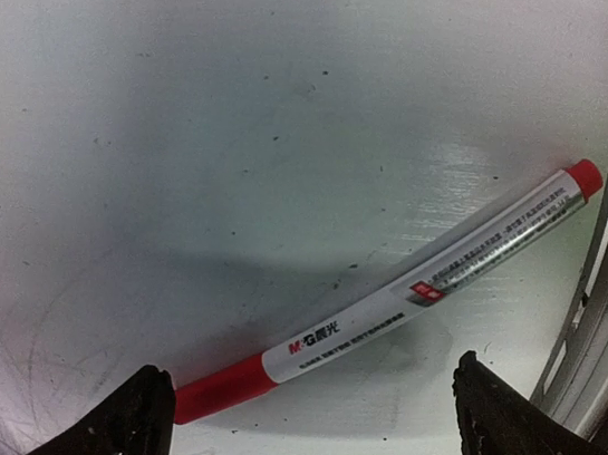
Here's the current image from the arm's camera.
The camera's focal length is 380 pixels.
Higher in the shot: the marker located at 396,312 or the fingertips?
the marker located at 396,312
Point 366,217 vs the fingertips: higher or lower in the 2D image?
higher
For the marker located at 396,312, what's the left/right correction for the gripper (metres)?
0.021 to the right
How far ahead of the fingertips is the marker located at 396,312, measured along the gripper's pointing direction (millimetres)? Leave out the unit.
13
